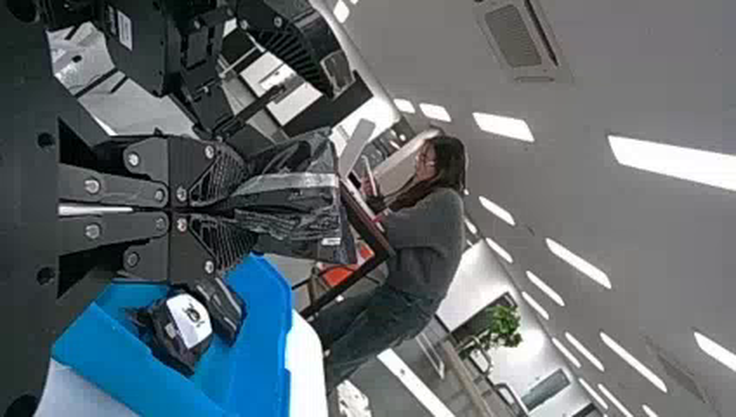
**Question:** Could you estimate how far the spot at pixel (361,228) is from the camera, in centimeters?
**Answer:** 134.6

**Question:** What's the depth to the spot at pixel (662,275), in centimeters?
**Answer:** 355.8

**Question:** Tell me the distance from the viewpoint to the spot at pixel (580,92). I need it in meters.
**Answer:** 2.892

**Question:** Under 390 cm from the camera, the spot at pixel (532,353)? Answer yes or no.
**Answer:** No

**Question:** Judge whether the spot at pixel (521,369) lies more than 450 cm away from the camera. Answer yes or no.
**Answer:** Yes

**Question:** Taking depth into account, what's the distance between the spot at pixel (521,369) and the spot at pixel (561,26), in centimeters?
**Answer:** 659.0

